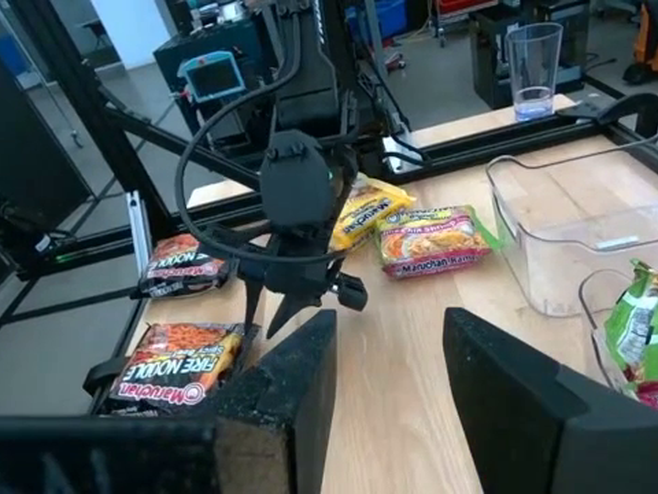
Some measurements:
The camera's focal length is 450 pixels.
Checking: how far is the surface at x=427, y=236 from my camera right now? 20.9 in
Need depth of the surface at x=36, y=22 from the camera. 21.7 in
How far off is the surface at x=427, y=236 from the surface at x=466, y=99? 107.8 in
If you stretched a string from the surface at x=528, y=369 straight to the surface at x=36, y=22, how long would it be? 27.0 in
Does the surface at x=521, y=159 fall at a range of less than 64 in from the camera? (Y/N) Y
